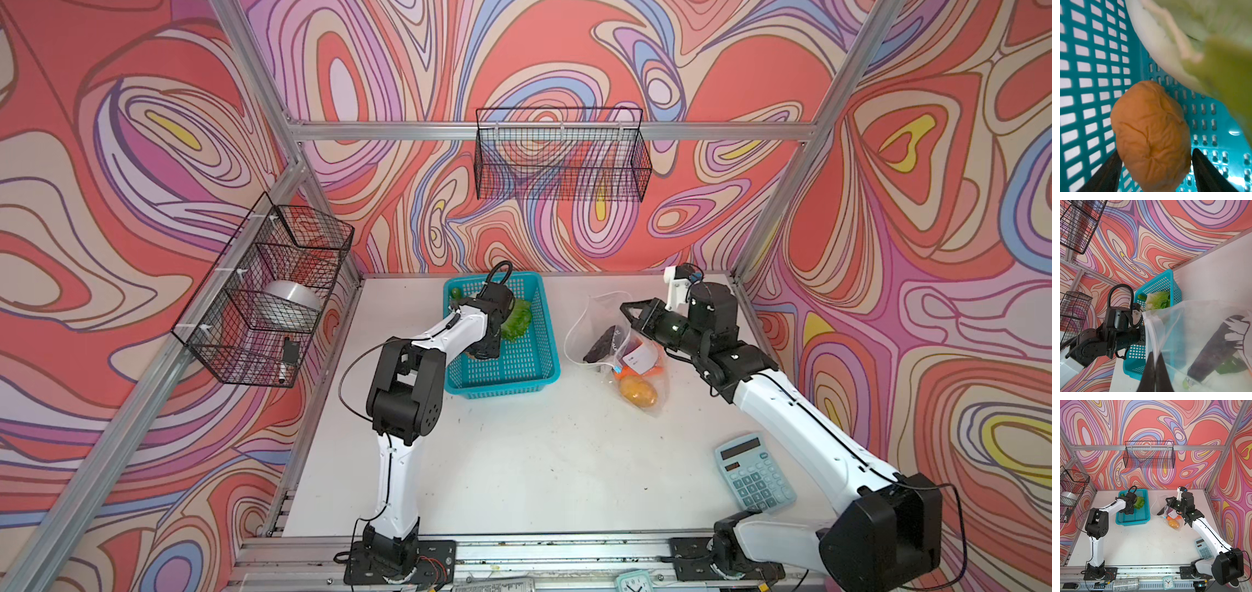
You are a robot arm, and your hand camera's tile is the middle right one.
**Question:** Please identify which of the basket seen at (1136, 359) and the spot at (1080, 367) is nearest the camera.
**Answer:** The spot at (1080, 367).

**Question:** How far is the spot at (1128, 318) from me, looking through this camera? Round it.
**Answer:** 32 centimetres.

**Question:** Distance, the basket seen at (1136, 359) to the spot at (1093, 274)? Round it.
**Answer:** 62 centimetres.

**Question:** The spot at (1067, 302) nearer to the lens than the spot at (1106, 225)?
**Answer:** Nope.

**Question:** does the spot at (1093, 274) sit closer to the lens than the spot at (1174, 239) does
**Answer:** Nope.

